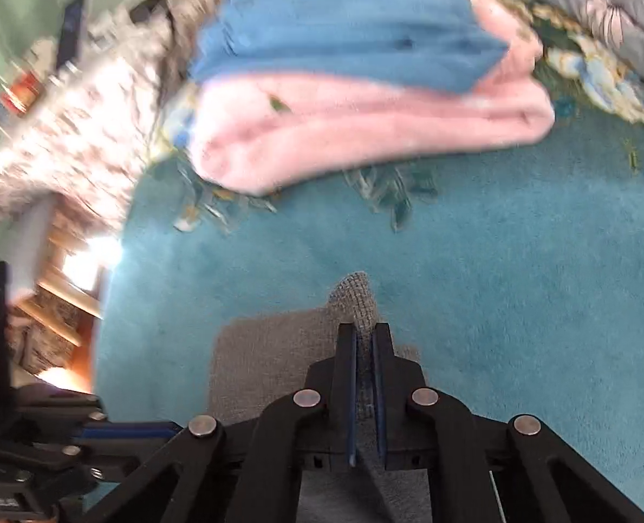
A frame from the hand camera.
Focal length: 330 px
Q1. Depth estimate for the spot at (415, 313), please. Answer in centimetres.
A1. 18.6

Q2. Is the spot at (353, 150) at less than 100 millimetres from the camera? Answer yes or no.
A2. no

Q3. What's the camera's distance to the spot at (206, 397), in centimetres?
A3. 18.8

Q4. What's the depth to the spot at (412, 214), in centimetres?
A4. 21.7

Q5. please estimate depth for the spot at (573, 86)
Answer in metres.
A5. 0.250

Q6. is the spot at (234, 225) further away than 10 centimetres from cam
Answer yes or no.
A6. yes

